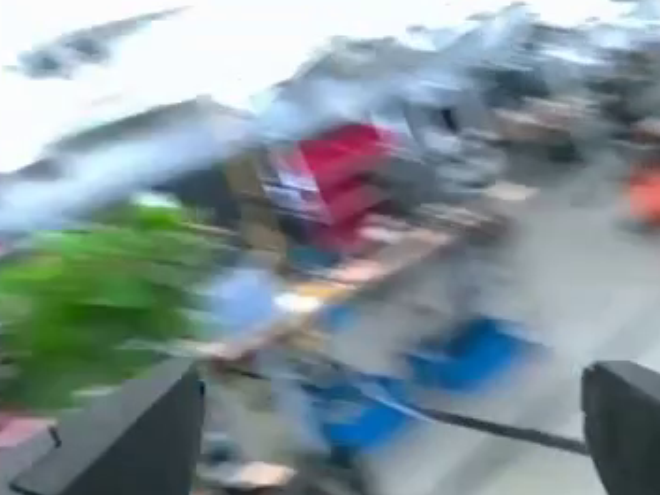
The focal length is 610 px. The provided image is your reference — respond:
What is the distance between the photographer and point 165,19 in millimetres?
3396

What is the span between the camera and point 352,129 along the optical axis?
3572 millimetres

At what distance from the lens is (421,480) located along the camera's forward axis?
2.315 meters

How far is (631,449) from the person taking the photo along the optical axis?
0.088 meters

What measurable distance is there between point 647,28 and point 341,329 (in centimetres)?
260.4

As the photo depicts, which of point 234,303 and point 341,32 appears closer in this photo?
point 234,303

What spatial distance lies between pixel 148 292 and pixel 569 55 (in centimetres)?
369.7

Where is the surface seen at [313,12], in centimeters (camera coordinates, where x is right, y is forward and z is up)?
(-9.9, 355.7, 136.6)

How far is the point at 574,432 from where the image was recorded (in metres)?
2.161

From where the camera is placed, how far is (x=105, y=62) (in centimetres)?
335.4

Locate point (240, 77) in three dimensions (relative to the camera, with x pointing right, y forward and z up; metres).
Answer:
(-0.521, 3.542, 0.983)

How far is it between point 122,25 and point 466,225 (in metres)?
2.157

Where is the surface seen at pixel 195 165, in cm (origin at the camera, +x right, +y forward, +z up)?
(-77.8, 351.3, 47.2)

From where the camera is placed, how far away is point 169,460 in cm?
8.6

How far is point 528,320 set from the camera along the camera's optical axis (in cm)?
339.2

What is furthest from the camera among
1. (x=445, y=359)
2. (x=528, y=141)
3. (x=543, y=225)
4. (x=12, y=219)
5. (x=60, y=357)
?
(x=543, y=225)

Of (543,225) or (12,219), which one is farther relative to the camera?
(543,225)

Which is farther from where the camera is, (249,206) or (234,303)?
(249,206)

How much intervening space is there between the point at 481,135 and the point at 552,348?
4.638 ft

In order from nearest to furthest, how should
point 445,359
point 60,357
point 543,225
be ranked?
point 60,357 < point 445,359 < point 543,225

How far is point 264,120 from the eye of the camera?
3.582 m

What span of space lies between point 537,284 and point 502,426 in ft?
5.321

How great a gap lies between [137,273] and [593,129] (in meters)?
3.661
